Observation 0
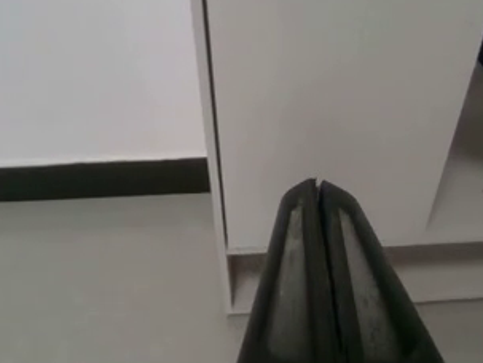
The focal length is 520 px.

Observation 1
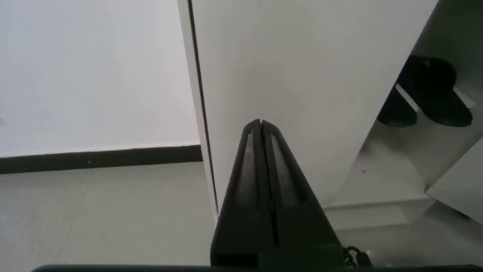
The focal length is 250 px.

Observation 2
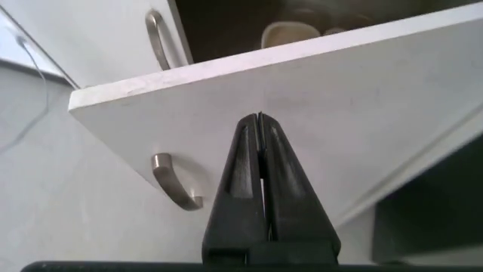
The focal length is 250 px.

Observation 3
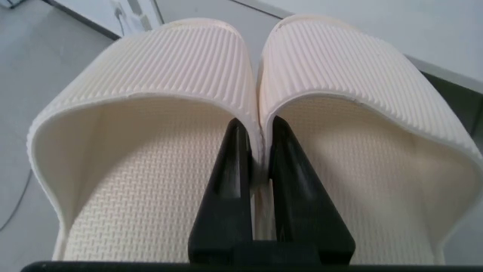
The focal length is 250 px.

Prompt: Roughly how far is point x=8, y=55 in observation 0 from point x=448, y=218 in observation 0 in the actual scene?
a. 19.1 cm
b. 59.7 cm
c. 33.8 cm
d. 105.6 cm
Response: b

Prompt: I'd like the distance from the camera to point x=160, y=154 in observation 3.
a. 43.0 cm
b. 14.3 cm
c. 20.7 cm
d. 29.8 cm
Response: c

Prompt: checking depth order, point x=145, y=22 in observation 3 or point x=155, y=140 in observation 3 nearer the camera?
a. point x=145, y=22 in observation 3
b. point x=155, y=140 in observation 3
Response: b

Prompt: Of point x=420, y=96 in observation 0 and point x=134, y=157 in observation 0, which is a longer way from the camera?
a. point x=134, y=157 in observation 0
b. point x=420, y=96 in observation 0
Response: a

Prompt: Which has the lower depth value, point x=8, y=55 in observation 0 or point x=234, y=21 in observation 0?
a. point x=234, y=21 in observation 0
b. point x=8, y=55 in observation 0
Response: a

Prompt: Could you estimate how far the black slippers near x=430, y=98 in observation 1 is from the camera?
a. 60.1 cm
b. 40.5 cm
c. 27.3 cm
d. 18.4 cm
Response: b

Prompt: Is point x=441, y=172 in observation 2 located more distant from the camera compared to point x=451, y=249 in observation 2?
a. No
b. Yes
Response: b

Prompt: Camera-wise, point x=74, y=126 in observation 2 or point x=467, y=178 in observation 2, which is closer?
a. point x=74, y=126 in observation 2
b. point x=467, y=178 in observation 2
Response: b

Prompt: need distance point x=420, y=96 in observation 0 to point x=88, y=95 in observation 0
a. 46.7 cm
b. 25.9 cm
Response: a

